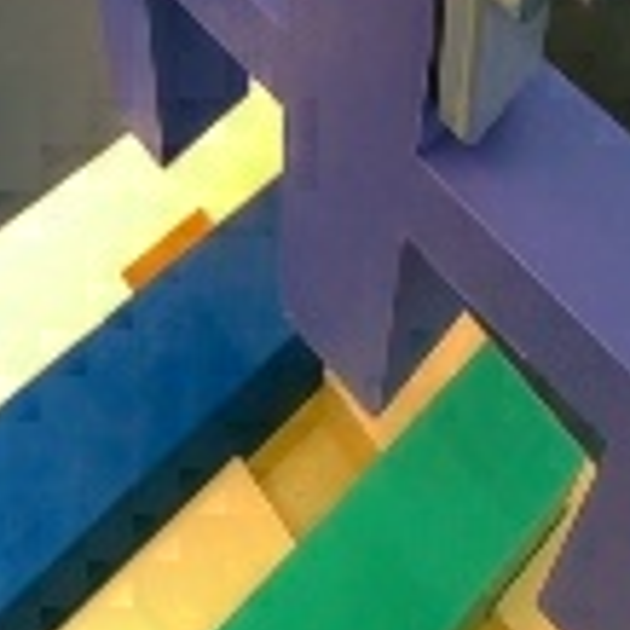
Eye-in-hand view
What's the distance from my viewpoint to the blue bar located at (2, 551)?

22.8 cm

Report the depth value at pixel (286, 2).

14.8 cm

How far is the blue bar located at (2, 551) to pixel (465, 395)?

12.3 cm

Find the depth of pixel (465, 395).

25.0 cm

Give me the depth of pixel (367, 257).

16.7 cm

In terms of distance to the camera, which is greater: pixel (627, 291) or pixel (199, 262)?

Pixel (199, 262)

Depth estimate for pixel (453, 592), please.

22.8 cm

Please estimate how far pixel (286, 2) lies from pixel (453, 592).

12.7 cm

